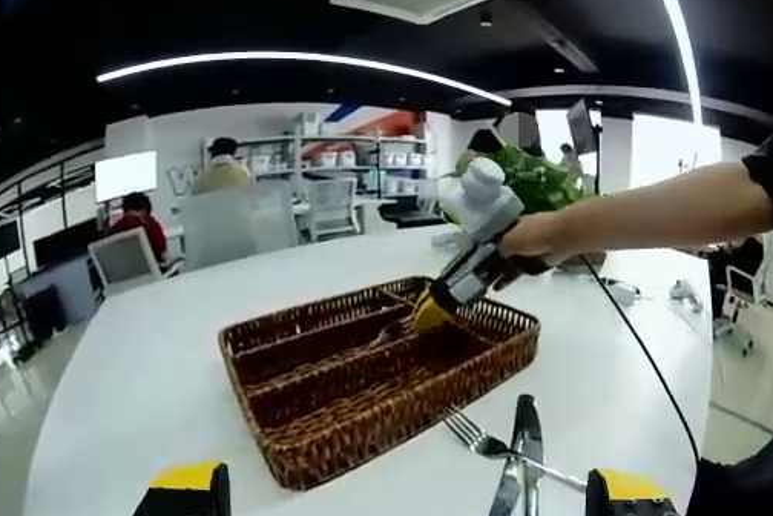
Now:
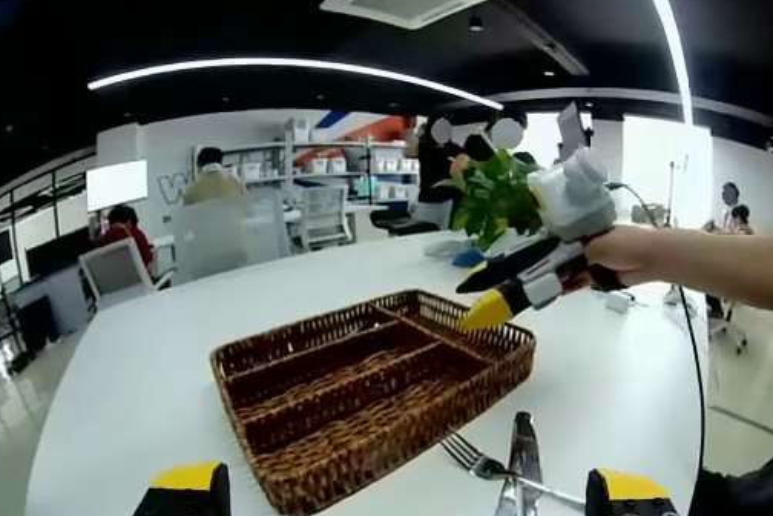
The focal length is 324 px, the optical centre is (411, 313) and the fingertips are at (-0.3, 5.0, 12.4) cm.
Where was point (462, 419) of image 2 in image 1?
[466, 399]
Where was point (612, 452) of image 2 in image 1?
[614, 439]
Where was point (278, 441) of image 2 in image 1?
[283, 416]
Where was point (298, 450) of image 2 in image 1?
[302, 426]
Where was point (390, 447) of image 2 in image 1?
[393, 422]
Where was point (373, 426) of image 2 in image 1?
[377, 402]
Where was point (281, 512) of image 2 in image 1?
[283, 483]
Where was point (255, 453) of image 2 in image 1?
[260, 425]
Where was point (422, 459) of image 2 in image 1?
[425, 436]
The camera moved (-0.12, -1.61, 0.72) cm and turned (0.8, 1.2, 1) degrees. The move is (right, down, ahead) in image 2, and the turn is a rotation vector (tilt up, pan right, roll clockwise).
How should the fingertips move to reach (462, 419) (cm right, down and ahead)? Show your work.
Same point in image 1: (466, 399)
Lens distortion: too large to triangulate
Depth by eye ≈ 31.3 cm
Right of the camera ≈ 5.1 cm
Down from the camera ≈ 10.8 cm
Offset = (right, down, depth) - fingertips = (5.1, 10.8, 31.3) - (-0.3, 5.0, 12.4) = (5.4, 5.8, 18.9) cm
Would closing now pinch that exact spot? no
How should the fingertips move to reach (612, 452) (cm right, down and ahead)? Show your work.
Same point in image 1: (614, 439)
Lens distortion: too large to triangulate
Depth by eye ≈ 26.0 cm
Right of the camera ≈ 20.4 cm
Down from the camera ≈ 14.1 cm
Offset = (right, down, depth) - fingertips = (20.4, 14.1, 26.0) - (-0.3, 5.0, 12.4) = (20.7, 9.1, 13.6) cm
Would closing now pinch that exact spot? no
